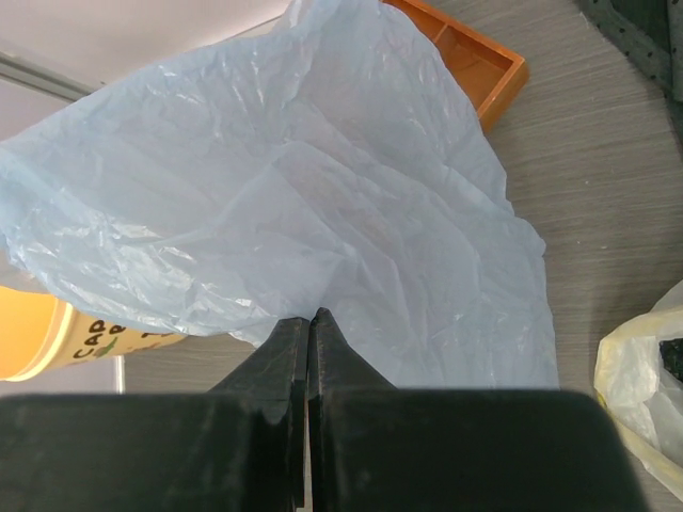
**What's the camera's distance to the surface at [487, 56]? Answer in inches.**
18.9in

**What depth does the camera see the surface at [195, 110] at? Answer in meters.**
0.177m

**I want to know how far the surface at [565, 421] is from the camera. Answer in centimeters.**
3.4cm

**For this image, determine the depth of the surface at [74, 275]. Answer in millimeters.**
151mm

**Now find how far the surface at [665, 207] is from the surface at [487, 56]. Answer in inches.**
8.7in

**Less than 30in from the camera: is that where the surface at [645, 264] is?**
Yes

